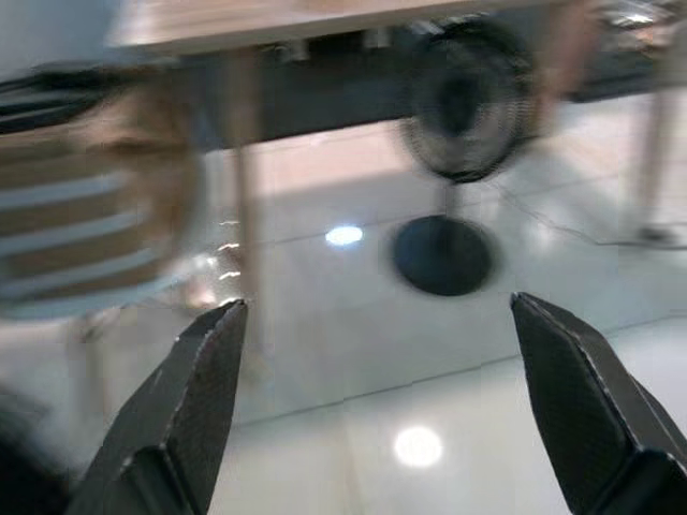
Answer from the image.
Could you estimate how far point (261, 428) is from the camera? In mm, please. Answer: 901
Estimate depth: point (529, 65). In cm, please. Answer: 93
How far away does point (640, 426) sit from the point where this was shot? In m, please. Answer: 0.07
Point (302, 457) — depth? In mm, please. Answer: 857
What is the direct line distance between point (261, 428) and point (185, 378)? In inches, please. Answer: 36
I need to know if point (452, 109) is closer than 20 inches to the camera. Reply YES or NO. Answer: NO
